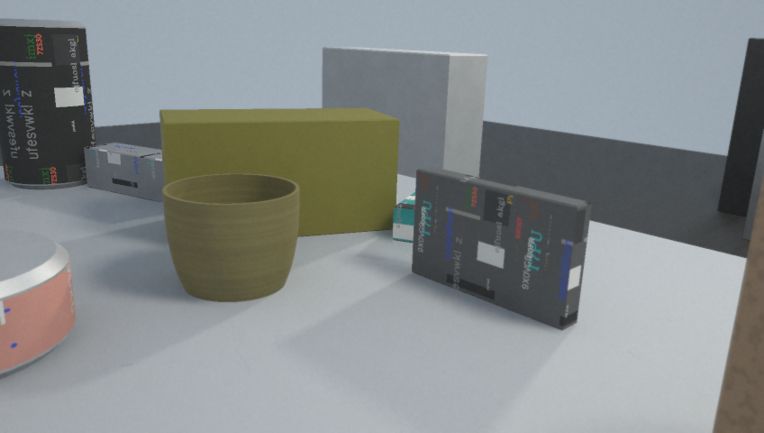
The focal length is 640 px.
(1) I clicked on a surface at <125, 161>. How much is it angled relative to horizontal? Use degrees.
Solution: 90 deg
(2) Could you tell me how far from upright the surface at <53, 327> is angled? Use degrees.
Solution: 0 deg
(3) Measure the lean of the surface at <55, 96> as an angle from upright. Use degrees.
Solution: 0 deg
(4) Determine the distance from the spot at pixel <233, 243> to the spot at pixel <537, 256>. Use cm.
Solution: 13.2 centimetres
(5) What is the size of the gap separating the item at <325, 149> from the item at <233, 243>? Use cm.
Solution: 3.1 centimetres
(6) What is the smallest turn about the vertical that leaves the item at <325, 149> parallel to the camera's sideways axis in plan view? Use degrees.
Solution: 20 deg
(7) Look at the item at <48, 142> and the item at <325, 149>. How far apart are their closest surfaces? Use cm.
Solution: 11.9 centimetres
